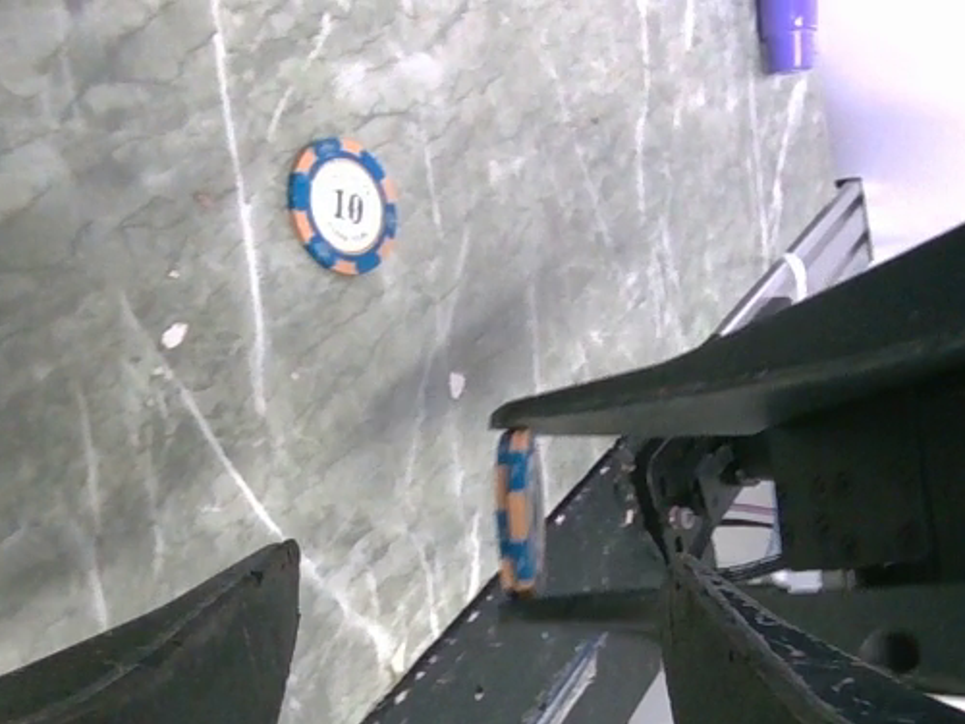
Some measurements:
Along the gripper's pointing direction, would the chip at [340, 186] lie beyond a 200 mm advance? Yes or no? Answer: No.
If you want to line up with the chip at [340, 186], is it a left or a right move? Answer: Left.
